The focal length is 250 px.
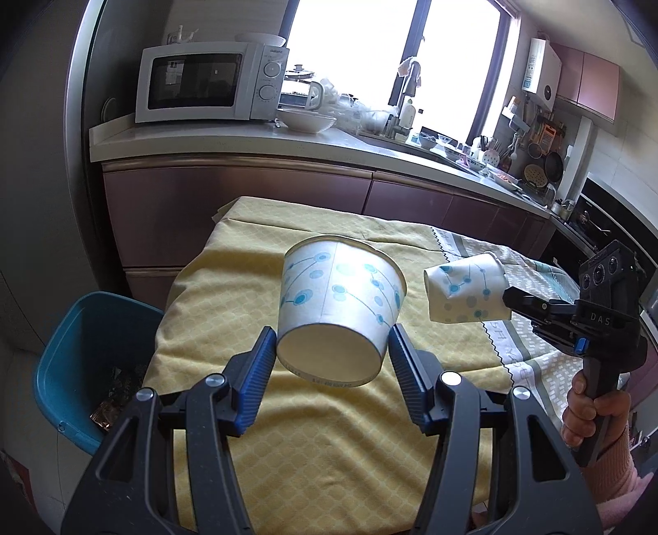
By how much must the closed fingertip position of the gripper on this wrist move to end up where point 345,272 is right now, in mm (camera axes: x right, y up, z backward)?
(8, 32, -2)

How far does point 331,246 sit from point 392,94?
1.346 meters

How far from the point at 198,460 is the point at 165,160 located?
1.949 feet

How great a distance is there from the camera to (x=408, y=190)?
0.708 m

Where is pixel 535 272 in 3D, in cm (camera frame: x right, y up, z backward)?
(50.2, -1.5, -47.5)

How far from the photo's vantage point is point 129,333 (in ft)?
0.842

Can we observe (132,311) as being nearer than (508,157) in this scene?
Yes

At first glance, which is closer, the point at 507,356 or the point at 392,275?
the point at 392,275

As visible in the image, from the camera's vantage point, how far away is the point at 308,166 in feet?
1.881

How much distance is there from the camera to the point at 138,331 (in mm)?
256

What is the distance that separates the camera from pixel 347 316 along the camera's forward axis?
0.357 feet

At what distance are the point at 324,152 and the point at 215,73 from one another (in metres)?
0.400

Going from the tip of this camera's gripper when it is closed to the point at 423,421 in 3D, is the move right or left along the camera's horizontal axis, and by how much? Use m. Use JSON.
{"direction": "right", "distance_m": 0.030}

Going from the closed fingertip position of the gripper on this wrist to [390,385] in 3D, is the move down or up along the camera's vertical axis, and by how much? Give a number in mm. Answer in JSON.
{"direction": "down", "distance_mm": 65}

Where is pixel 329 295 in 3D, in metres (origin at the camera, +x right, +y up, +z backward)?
(-0.001, -0.014, -0.116)

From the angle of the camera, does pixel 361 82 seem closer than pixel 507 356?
No

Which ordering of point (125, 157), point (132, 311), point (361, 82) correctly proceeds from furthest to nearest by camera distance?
point (361, 82) > point (125, 157) > point (132, 311)

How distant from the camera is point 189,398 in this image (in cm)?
6.4

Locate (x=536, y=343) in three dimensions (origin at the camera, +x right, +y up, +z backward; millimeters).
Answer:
(315, -119, -281)

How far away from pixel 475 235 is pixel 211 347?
1.071 metres

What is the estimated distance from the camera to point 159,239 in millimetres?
552

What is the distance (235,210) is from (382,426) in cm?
34.2

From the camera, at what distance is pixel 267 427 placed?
147mm

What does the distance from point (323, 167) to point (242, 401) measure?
0.588 meters

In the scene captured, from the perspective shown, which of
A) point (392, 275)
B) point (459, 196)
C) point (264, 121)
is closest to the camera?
point (392, 275)

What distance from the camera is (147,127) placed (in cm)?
48.1

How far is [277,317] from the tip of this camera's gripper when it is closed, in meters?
0.115
